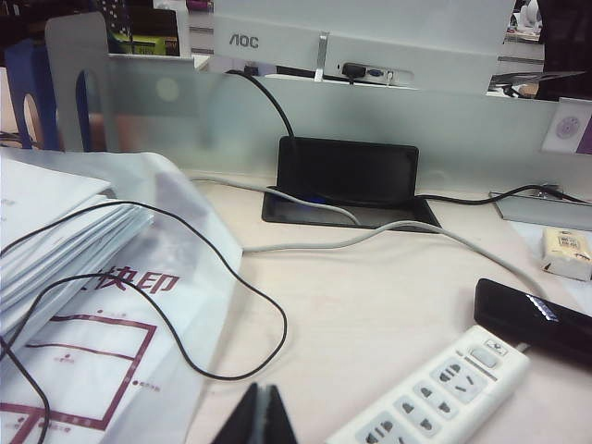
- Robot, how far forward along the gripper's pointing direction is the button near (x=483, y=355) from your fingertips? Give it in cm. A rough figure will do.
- Something like 20 cm.
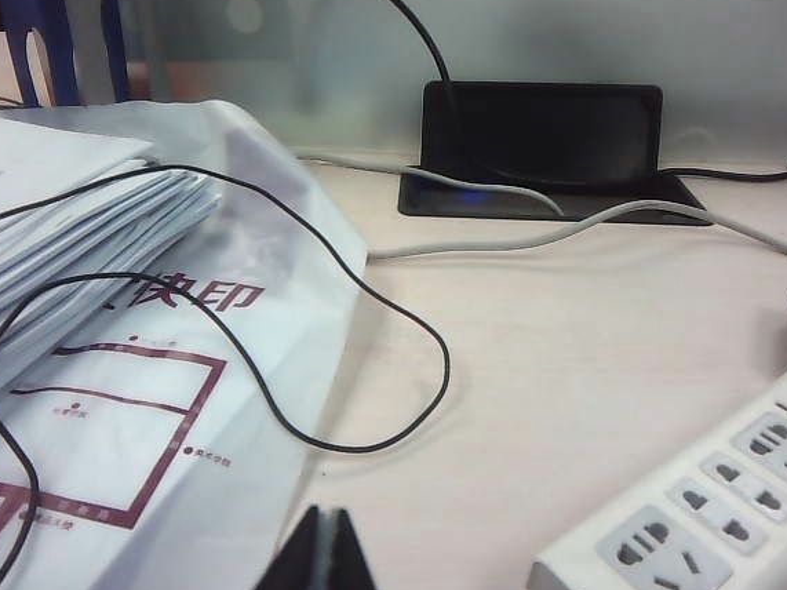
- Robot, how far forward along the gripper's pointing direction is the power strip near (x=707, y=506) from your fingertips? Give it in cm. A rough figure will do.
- Something like 10 cm.
